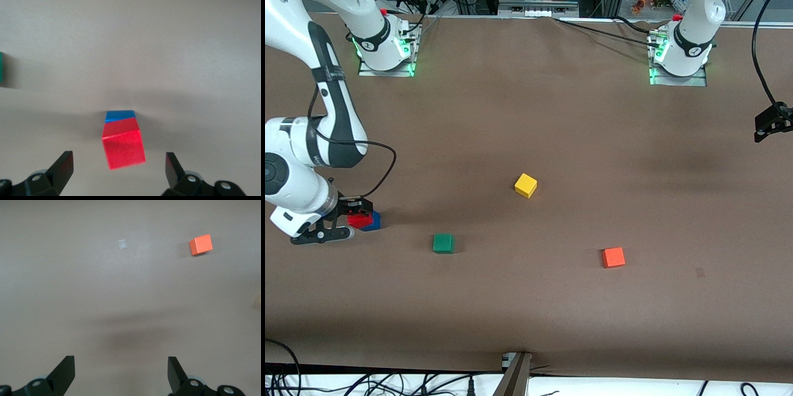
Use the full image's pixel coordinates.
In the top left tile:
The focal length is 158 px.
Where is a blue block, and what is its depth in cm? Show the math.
Position in the image: (119, 116)
Opposite edges: (105, 117), (134, 112)
Size in pixels = sqrt((134 - 105)**2 + (117 - 112)**2) = 29 px
True size ~ 5.1 cm
Distance from the camera = focal length * true size / size in pixels = 158 * 5.1 / 29 = 27.8 cm
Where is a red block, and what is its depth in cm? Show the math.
Position in the image: (123, 143)
Opposite edges: (118, 120), (127, 166)
Size in pixels = sqrt((127 - 118)**2 + (166 - 120)**2) = 47 px
True size ~ 6.4 cm
Distance from the camera = focal length * true size / size in pixels = 158 * 6.4 / 47 = 21.5 cm
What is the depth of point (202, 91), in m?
0.294
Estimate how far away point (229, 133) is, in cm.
31.7
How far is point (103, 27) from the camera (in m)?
0.256
